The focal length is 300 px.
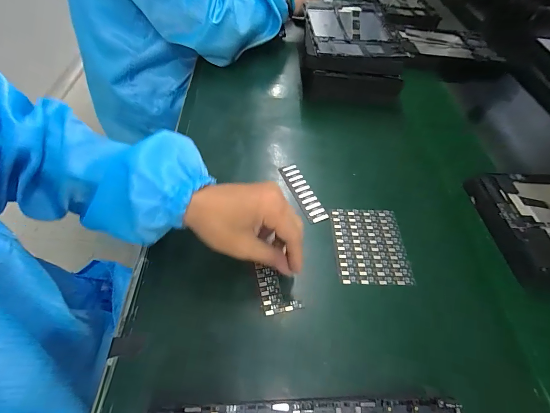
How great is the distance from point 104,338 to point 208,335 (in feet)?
0.648

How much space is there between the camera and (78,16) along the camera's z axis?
0.575m

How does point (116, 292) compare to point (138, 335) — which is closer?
point (138, 335)

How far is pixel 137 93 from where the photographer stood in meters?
0.634

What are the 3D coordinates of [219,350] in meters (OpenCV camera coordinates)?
(-0.051, 0.132, 0.273)

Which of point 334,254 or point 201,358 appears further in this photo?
point 334,254

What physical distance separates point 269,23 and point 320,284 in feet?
1.641

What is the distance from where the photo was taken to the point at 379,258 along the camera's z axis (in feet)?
1.110

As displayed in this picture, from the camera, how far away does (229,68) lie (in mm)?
564

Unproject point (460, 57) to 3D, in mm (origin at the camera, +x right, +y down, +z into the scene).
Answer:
(398, -319, 641)

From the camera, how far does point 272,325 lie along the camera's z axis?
289mm

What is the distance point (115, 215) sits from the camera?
27.5cm

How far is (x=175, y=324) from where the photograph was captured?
0.936ft

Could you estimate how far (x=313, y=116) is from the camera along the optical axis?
1.576 feet

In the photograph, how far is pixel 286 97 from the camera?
52.1 centimetres

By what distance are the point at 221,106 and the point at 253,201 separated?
32.8cm

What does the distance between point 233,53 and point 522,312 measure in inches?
22.42

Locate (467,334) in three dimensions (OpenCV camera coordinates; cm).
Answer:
(23.3, 15.5, 36.2)

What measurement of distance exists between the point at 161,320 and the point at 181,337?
0.027 meters

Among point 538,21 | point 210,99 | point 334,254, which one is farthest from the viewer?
point 538,21

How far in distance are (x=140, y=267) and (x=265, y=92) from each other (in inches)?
14.32

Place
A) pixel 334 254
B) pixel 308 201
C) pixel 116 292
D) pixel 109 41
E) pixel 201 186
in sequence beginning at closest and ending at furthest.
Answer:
pixel 201 186
pixel 334 254
pixel 308 201
pixel 116 292
pixel 109 41
